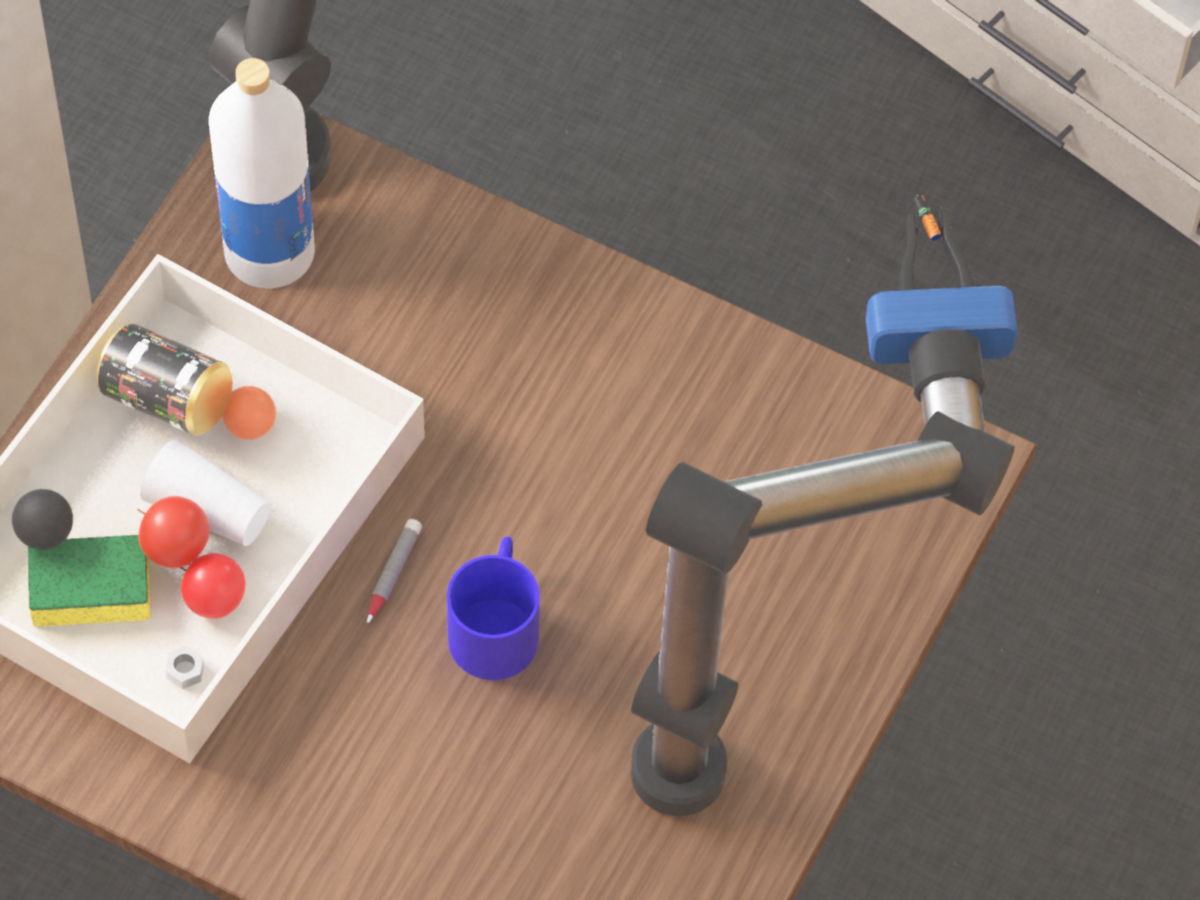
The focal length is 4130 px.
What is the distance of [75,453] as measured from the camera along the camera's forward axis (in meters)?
3.926

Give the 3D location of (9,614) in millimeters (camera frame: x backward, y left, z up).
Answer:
(-3843, 549, -153)

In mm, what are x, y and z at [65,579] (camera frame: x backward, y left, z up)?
(-3817, 493, -120)

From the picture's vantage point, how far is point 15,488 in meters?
3.899

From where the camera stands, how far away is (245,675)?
380.0cm

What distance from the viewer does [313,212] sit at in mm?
4063

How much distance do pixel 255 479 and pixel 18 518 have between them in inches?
9.55

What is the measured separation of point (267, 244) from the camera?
3949 mm

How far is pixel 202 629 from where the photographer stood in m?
3.840

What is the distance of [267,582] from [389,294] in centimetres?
33.3

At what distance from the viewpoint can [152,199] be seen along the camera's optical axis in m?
5.121

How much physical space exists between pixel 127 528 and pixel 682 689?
62.1 cm

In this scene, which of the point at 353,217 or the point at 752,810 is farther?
the point at 353,217

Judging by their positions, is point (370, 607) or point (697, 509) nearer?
point (697, 509)

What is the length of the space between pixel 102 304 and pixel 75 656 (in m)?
0.380

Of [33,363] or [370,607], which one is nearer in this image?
[370,607]

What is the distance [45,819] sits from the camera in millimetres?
4721
